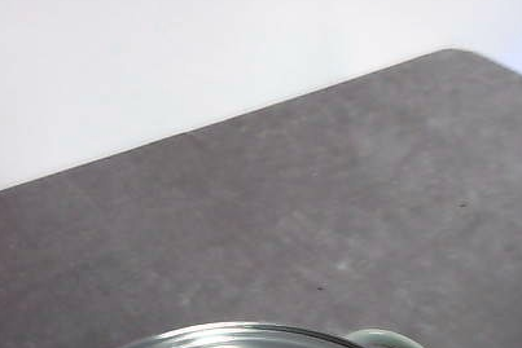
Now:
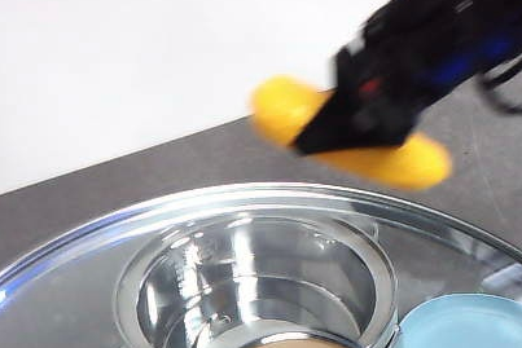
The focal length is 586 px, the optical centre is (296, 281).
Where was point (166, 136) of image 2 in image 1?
[38, 170]
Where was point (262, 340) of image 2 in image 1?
moved
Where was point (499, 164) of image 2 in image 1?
[508, 223]
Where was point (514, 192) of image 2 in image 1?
out of view
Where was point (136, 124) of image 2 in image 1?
out of view
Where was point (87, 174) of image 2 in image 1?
out of view
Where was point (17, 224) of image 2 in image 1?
out of view
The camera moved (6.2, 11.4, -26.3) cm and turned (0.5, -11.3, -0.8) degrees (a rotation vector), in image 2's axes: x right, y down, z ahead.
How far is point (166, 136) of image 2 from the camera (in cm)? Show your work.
Match in image 1: (38, 170)
Lens distortion: small
Without the rotation = (38, 170) rotated by (-0.5, 11.3, 0.8) degrees = (168, 179)
Disparity in y = 179 − 136 = 43 px
Pixels from centre = 179 − 281 = -102 px
Depth = (focal length × move down − pixels from centre × move ahead) ÷ disparity = (586 × 11.4 − (-102) × (-26.3)) ÷ 43 = (6680.4 − 2682.6) ÷ 43 = 3997.8 ÷ 43 = 93.0 cm
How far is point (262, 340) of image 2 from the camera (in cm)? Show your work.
Match in image 1: it moved, so can't triangulate
Depth ≈ 11.1 cm
